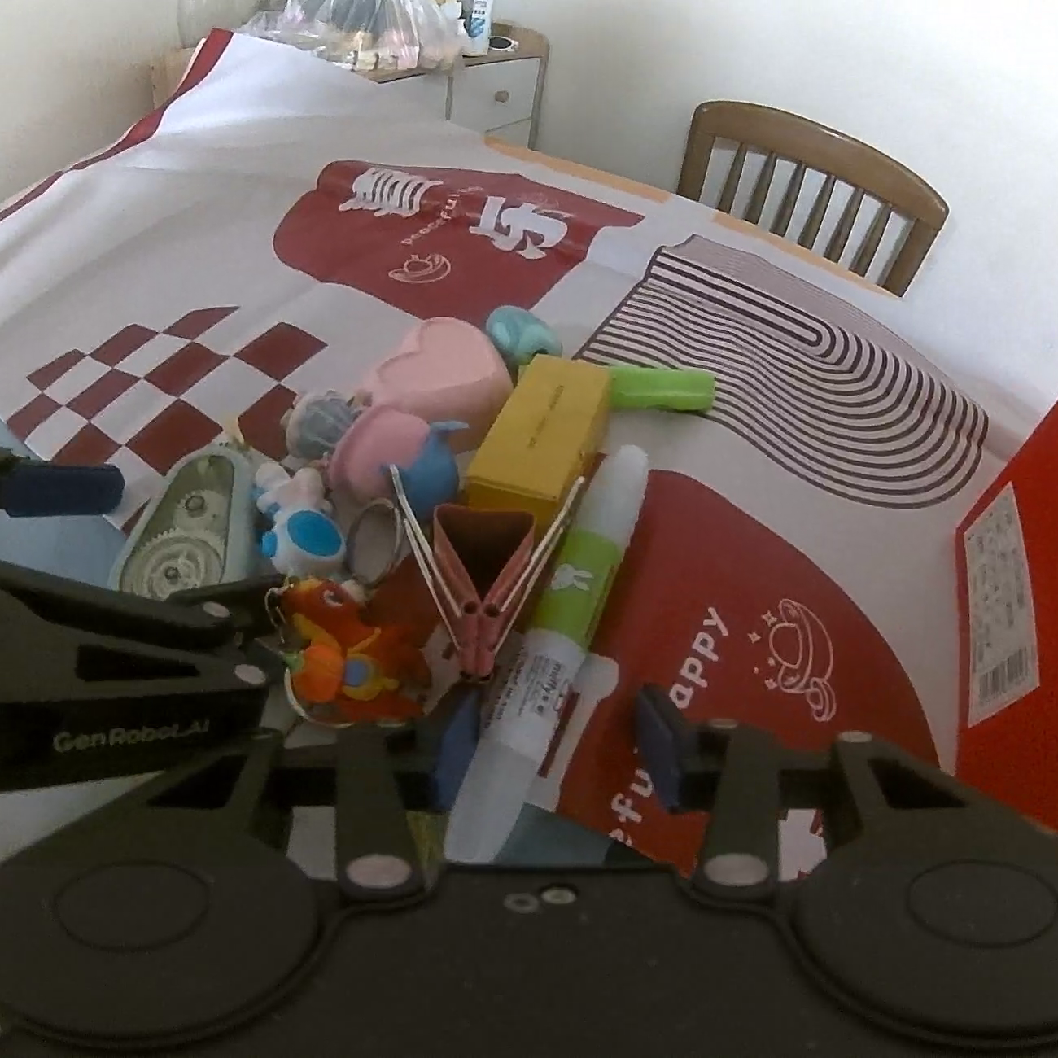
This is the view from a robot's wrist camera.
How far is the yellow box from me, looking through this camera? 194mm.
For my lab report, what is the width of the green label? 18mm.
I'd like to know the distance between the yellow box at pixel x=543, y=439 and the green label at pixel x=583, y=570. 47mm.
